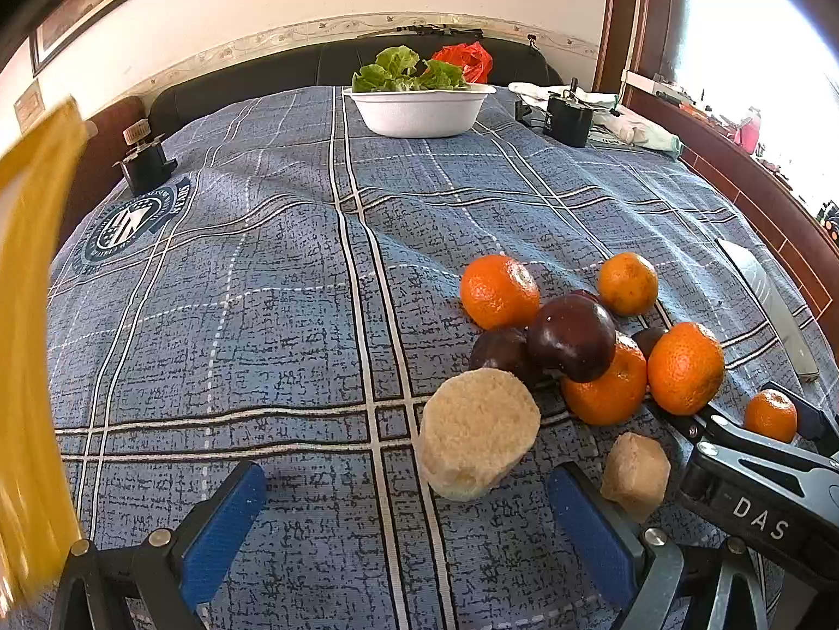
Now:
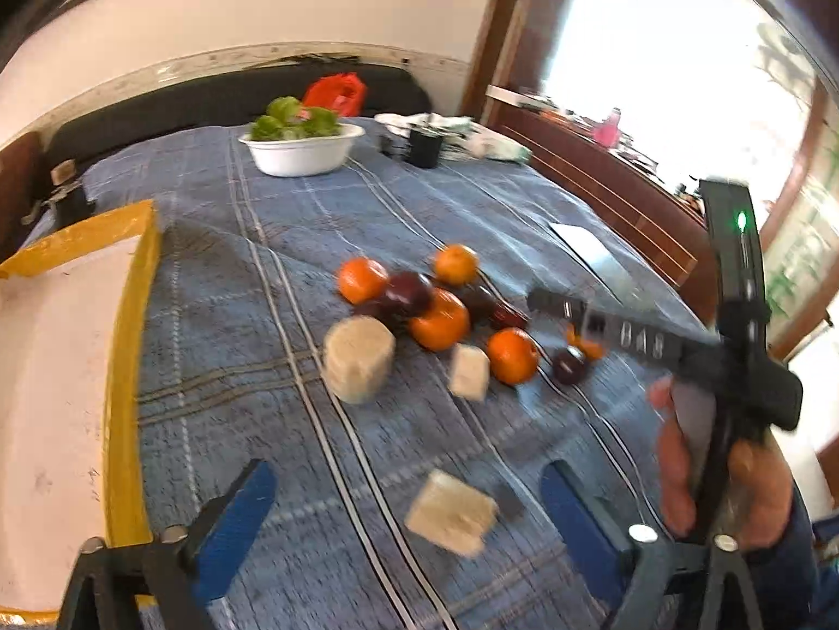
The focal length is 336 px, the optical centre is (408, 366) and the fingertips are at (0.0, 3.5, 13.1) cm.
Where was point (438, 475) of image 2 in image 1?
out of view
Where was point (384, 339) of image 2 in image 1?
[526, 422]
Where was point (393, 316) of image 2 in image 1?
[545, 373]
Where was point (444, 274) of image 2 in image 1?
[611, 296]
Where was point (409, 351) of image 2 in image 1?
[550, 415]
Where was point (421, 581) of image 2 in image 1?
out of view
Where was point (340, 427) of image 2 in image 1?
[423, 539]
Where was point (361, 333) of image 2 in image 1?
[486, 403]
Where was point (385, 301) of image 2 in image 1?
[537, 343]
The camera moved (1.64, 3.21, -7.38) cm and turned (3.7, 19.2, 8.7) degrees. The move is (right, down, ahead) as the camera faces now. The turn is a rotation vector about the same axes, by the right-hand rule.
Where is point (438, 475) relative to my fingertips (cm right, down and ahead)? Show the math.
In image 1: out of view, so can't triangulate
Estimated depth ≈ 15.6 cm
Right of the camera ≈ 1.5 cm
Down from the camera ≈ 5.2 cm
Offset = (right, down, depth) − fingertips = (1.5, 5.2, 15.6) − (0.0, 3.5, 13.1) = (1.5, 1.7, 2.5) cm
Between the fingers? no
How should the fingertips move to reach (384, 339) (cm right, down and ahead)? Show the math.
In image 1: (526, 422)
Lens distortion: small
Without the rotation = (526, 422) rotated by (-3.7, -19.2, -8.7) degrees = (418, 431)
Parallax in y = 431 − 339 = 92 px
Pixels from centre = 431 − 366 = 65 px
Depth = (focal length × move down − pixels from centre × move ahead) / parallax = (336 × 3.21 − 65 × (-7.38)) / 92 = (1078.56 − (-479.7)) / 92 = 1558.26 / 92 = 16.9 cm
Right of the camera = (x − centre x) × depth / focal length = (384 − 408) × 16.9 / 336 = -1.2 cm
Down from the camera = (y − centre y) × depth / focal length = (339 − 366) × 16.9 / 336 = -1.4 cm
Offset = (right, down, depth) − fingertips = (-1.2, -1.4, 16.9) − (0.0, 3.5, 13.1) = (-1.2, -4.9, 3.8) cm
Between the fingers? no
